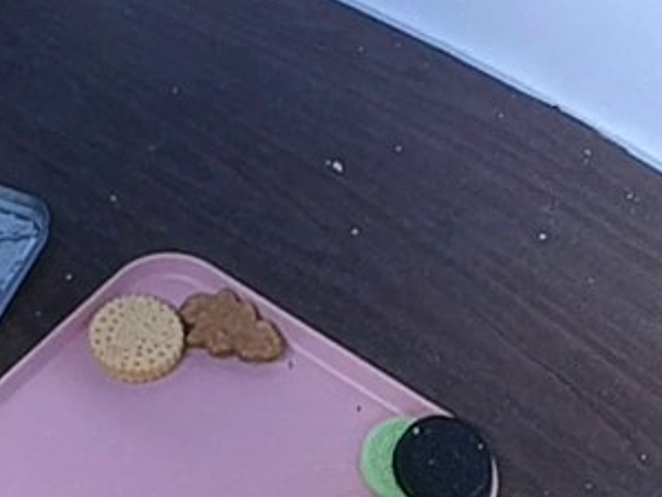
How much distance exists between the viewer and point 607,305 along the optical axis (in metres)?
0.436

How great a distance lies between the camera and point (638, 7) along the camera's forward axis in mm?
499

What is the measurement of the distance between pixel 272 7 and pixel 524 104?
216mm

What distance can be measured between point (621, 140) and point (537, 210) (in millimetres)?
138

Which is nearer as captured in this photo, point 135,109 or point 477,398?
point 477,398

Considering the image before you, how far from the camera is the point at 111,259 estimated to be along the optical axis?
0.399 metres

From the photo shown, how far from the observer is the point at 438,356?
0.393 metres

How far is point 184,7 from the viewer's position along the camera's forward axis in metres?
0.573

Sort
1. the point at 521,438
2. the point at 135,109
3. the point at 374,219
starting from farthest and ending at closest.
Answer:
the point at 135,109 > the point at 374,219 > the point at 521,438

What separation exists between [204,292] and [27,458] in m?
0.127

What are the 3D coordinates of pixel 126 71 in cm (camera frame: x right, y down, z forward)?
(-14.3, -12.6, 50.7)

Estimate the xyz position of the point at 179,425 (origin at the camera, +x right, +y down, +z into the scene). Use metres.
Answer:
(-0.070, 0.083, 0.339)

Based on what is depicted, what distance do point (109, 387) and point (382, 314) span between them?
0.493ft

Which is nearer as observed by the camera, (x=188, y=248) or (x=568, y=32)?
(x=188, y=248)

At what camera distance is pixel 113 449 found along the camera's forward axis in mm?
325

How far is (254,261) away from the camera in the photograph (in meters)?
0.414

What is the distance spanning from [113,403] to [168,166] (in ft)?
0.548

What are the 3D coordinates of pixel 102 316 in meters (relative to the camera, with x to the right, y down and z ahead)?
(-0.113, 0.034, 0.358)

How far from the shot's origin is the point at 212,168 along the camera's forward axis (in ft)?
1.500

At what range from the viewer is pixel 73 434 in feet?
1.069

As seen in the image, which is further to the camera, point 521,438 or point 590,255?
point 590,255

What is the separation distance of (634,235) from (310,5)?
0.316 metres

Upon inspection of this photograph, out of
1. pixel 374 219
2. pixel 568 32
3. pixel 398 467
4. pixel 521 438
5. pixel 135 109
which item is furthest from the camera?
pixel 568 32
